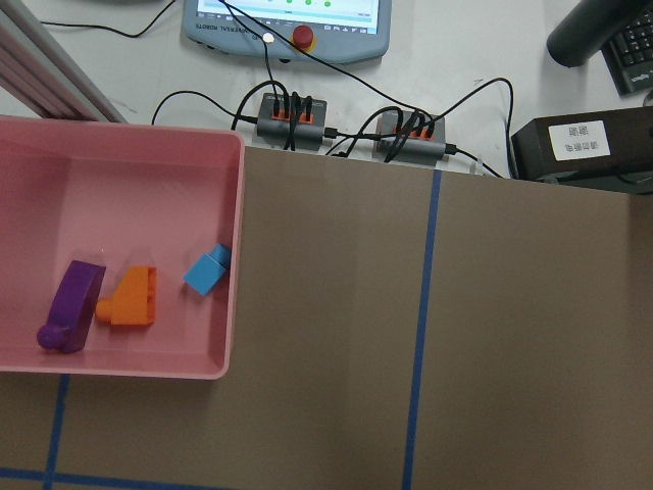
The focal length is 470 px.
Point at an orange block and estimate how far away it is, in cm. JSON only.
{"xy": [130, 306], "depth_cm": 50.6}
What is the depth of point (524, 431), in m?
0.552
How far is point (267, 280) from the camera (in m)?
0.554
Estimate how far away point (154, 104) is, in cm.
68.7
